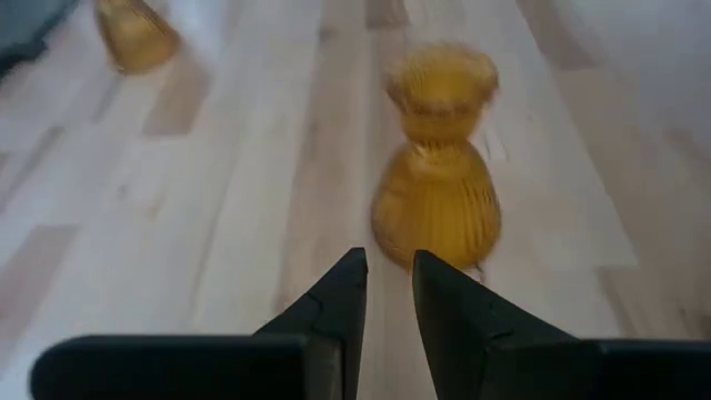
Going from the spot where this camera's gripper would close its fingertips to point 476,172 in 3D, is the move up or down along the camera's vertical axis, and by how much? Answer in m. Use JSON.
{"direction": "up", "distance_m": 0.031}

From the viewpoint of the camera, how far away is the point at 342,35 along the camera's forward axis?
1.035 ft

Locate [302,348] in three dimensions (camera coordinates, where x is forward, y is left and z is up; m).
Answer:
(0.035, 0.005, -0.014)

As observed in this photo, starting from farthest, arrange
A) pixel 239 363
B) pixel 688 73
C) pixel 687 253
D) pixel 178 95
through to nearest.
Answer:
pixel 178 95
pixel 688 73
pixel 687 253
pixel 239 363

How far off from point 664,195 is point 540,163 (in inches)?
2.35

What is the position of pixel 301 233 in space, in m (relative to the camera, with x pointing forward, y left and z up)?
(0.199, 0.031, -0.017)

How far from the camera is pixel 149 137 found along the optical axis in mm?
269

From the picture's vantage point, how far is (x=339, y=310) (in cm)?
6.7

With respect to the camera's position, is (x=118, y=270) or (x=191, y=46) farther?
(x=191, y=46)

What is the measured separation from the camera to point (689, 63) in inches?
9.22

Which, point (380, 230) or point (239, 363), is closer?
point (239, 363)

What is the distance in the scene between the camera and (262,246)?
0.650 feet

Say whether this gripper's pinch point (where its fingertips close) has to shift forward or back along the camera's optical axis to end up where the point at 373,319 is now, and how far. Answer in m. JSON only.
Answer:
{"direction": "forward", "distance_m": 0.057}

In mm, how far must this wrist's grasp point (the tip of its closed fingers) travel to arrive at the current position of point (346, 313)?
45

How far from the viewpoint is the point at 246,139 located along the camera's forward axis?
0.252 metres

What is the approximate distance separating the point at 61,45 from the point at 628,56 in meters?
0.525

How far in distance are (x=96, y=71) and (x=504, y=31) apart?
0.368 metres

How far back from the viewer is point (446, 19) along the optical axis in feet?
1.011

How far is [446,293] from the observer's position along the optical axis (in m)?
0.074

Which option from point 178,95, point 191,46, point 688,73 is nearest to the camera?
point 688,73

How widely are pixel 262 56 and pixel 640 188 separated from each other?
0.950ft

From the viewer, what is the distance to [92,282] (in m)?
0.199

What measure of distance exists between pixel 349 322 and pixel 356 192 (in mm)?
146

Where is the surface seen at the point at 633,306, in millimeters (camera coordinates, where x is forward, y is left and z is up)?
(153, -118, -44)

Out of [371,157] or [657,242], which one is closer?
[657,242]

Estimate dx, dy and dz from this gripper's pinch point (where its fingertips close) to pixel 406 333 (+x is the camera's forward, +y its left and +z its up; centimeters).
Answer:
(5.1, -1.1, -3.9)

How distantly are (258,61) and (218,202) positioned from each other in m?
0.150
